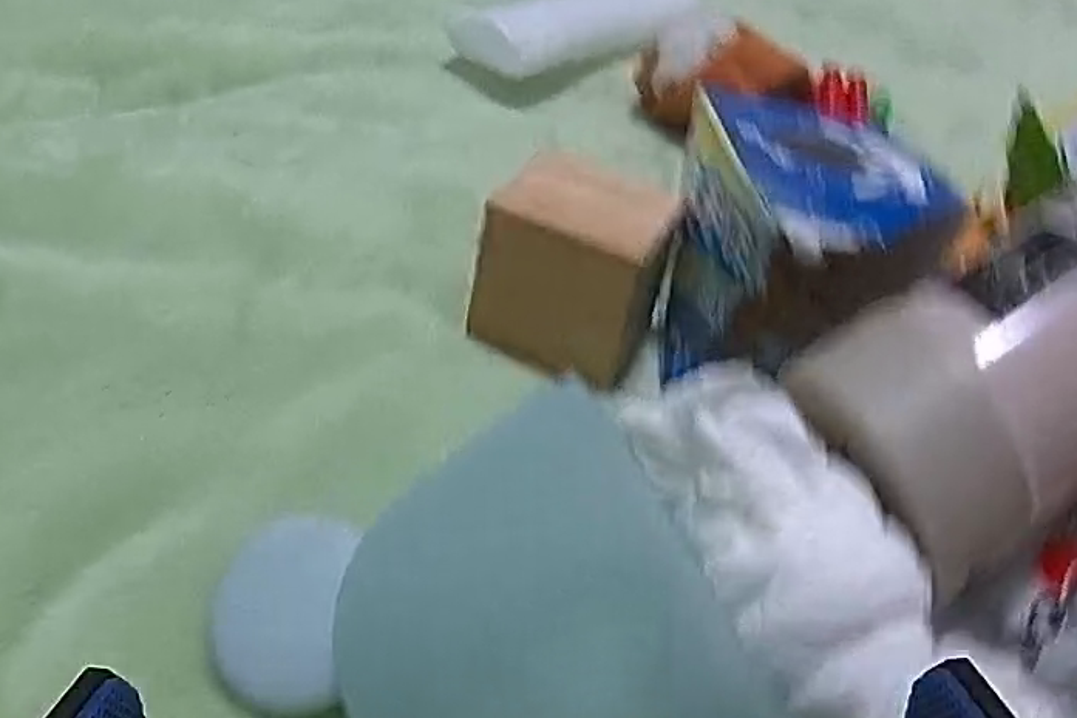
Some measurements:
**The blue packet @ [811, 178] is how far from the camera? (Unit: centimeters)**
18.7

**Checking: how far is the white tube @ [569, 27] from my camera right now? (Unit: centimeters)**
31.2

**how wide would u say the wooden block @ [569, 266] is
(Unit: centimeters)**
3.9

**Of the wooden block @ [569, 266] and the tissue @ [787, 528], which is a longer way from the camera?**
wooden block

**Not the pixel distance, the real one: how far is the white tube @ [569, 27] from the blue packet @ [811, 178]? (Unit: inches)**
6.2

